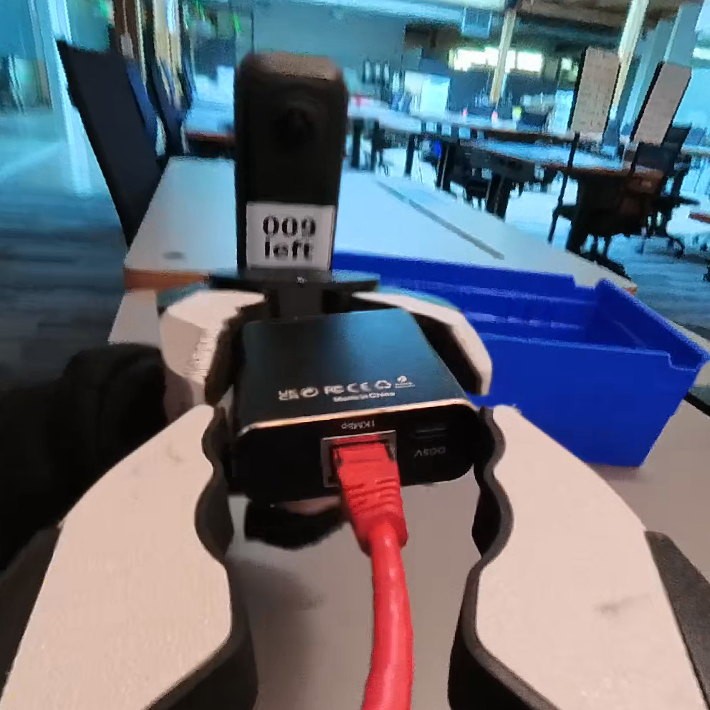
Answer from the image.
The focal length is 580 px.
the point at (473,624) distance from lens (m) = 0.070
depth to the point at (204,266) (m) = 0.793
the point at (3,106) depth value (m) = 5.410
camera depth of the point at (537,390) (m) = 0.431
the point at (657,684) vs the point at (607,329) nearer camera = point at (657,684)
distance between the point at (204,266) and the point at (607,329) (m) = 0.504
est. distance the point at (537,390) to the point at (3,106) (m) = 6.268
the point at (567,606) distance from viewpoint (m) = 0.073
